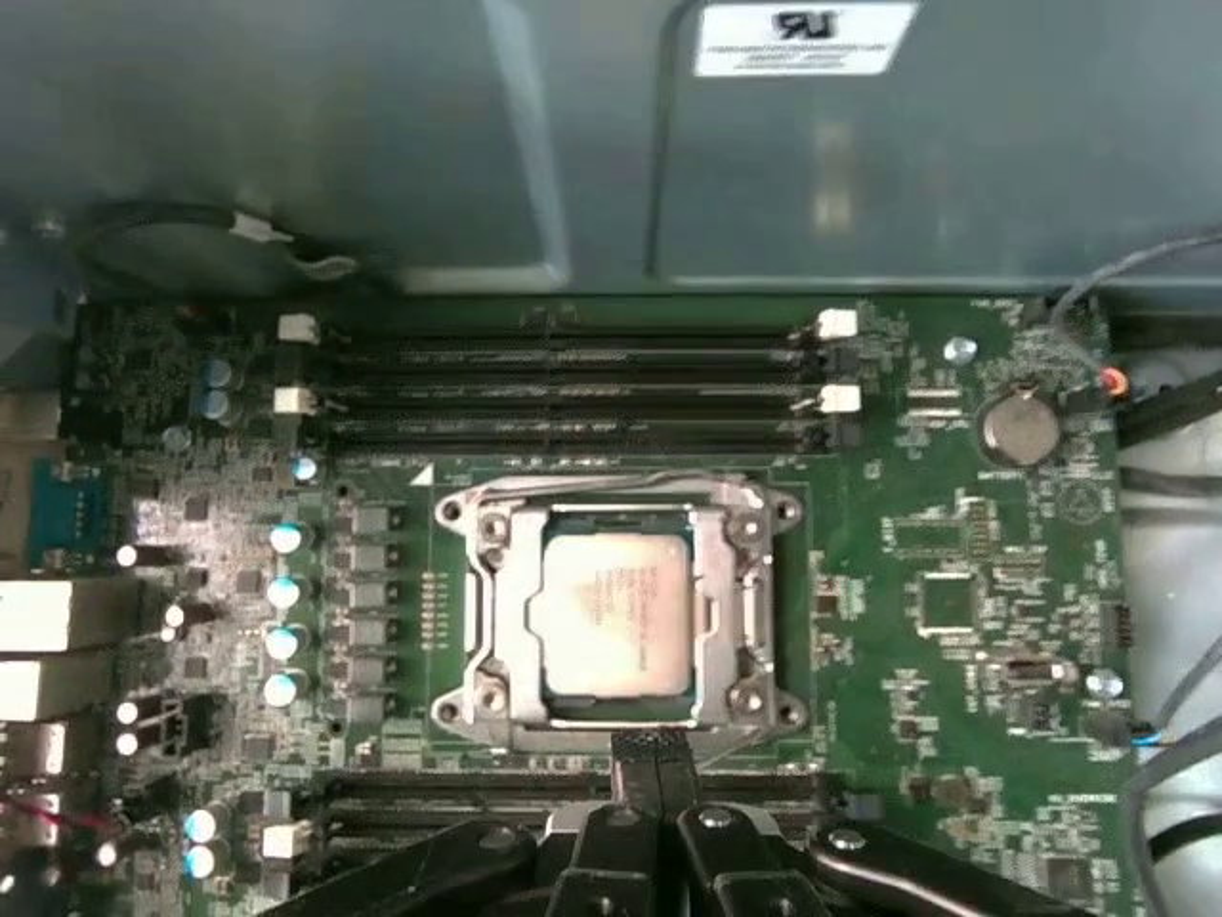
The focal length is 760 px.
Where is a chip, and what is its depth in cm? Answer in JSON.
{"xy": [613, 600], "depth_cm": 20.4}
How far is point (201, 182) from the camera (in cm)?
16.0
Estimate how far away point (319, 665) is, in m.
0.21
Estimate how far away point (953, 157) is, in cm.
14.8
